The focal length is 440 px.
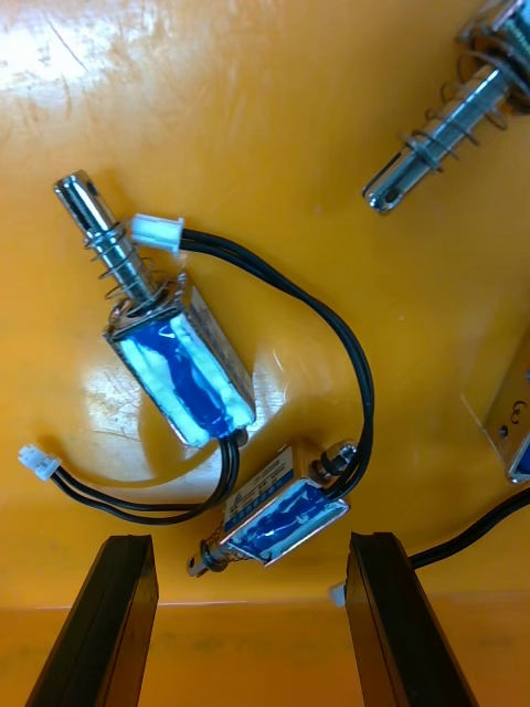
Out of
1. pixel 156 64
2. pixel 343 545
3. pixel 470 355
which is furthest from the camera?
pixel 343 545

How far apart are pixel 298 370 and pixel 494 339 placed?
40 mm

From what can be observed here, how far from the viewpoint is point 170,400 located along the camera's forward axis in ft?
0.260

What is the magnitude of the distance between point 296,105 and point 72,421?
82 millimetres

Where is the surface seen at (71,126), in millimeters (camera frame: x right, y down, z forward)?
(-30, -35, 70)

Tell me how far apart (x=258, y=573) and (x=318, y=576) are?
1.8 cm

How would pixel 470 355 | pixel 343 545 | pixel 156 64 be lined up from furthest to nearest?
pixel 343 545
pixel 470 355
pixel 156 64

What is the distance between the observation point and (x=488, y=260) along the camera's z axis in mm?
79

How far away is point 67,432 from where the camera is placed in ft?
0.340

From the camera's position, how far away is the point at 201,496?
4.48 inches

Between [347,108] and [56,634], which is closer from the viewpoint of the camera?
[347,108]

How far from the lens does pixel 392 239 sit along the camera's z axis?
0.077 meters

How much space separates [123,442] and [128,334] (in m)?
0.042

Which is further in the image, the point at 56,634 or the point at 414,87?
the point at 56,634

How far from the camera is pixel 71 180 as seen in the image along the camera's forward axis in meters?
0.064

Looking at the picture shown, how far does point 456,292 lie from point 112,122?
68 mm

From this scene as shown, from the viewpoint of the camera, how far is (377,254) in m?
0.079

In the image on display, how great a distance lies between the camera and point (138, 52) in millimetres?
64

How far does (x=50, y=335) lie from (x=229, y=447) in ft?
0.145

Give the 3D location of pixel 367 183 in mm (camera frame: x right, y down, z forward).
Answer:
(19, -27, 73)

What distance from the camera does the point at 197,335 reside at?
0.242 ft

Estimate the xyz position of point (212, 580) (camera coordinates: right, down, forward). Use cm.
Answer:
(-1.3, 7.3, 13.3)
